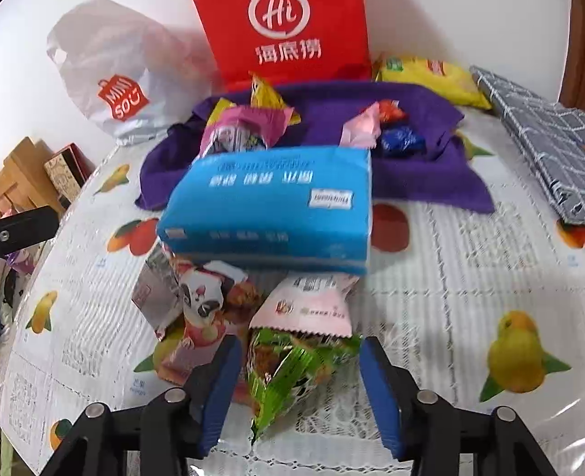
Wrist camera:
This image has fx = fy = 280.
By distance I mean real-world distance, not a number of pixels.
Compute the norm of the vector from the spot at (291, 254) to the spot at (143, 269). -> The distance of the spot at (291, 254) from the spot at (143, 269) is about 12.7 cm.
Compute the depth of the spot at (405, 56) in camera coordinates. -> The camera's distance to the spot at (405, 56) comes out to 37.1 cm.
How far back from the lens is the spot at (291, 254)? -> The spot at (291, 254) appears at a camera distance of 18.9 cm.
